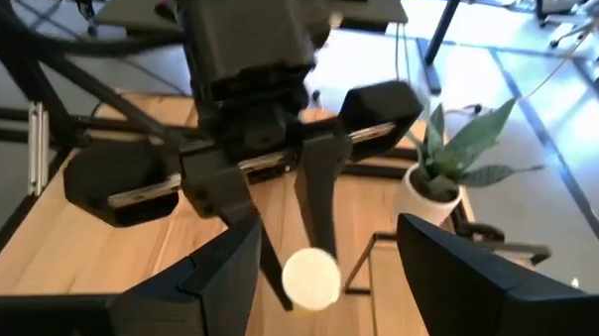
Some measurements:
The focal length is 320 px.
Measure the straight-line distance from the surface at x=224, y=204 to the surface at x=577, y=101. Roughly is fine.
Around 317 centimetres.

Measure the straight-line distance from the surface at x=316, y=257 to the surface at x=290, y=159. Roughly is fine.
Around 6 centimetres.

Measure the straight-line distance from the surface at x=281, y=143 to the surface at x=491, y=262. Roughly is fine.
Around 12 centimetres.

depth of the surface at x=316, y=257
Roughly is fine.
Around 14 centimetres.

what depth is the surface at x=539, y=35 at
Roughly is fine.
Around 310 centimetres.

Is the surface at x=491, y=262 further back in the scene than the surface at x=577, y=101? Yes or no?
No.

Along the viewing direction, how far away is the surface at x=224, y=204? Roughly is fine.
Around 15 centimetres.

